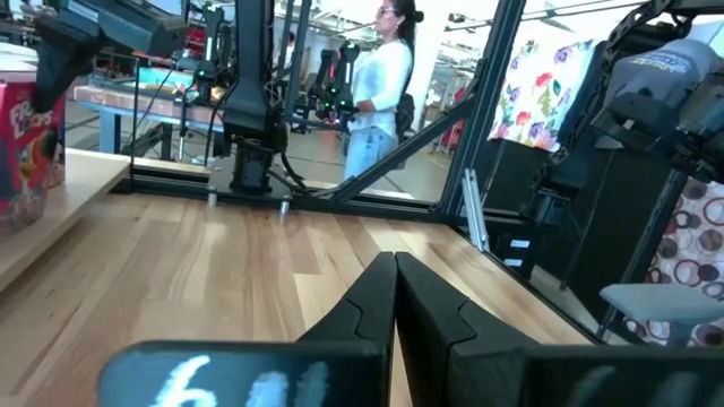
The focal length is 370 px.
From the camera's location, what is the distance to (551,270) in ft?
8.62

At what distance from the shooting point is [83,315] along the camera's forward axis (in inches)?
10.86

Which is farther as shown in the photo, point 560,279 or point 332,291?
point 560,279

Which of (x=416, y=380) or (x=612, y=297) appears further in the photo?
(x=612, y=297)

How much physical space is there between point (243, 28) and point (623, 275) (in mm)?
2291

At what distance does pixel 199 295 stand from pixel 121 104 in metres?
1.38

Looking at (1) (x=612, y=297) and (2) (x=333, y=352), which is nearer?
(2) (x=333, y=352)

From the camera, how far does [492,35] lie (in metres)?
0.59

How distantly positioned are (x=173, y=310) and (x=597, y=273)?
2491 millimetres

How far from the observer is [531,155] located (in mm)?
2862

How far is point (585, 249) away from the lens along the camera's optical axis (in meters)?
2.34

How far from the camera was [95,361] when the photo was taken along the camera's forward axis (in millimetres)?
240

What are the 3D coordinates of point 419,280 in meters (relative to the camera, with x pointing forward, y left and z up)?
(0.084, -0.012, -0.017)

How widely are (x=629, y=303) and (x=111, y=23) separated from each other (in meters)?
0.83

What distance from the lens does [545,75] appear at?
2.86 metres

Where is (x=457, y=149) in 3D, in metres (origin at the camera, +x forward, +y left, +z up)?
(0.658, -0.167, 0.102)

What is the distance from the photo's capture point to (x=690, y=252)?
166.6 cm
